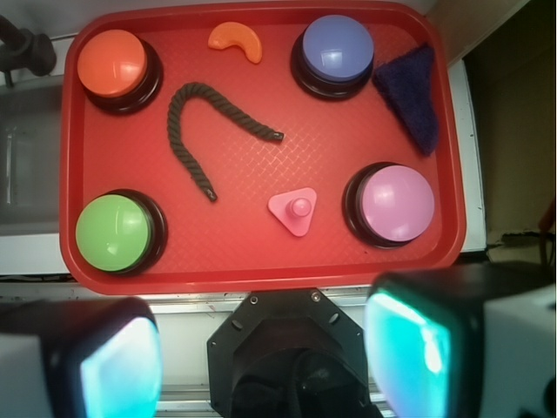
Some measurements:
**What depth would a depth sensor at the camera report for the red tray @ 262,275? (in mm)**
281 millimetres or so.

**Along the viewing direction, how far away is the smooth green button @ 115,233? (in mm)**
255 millimetres.

**Distance of the surface at 150,110 from the lens? (in mm)**
Looks like 297 millimetres.

**Estimate how far from the lens the surface at 374,58 is. (in mm)**
Roughly 306 millimetres from the viewpoint.

**Estimate the camera's range to the surface at 66,232. (in mm)**
It's roughly 272 millimetres from the lens.

**What's the range from the camera to the surface at 250,29? (in mm)**
That's 290 millimetres.

**Let me know the depth of the surface at 203,220. (in mm)**
I'd say 290 millimetres.

**Quick one: depth of the surface at 118,60? (in mm)**
I'd estimate 267 millimetres.

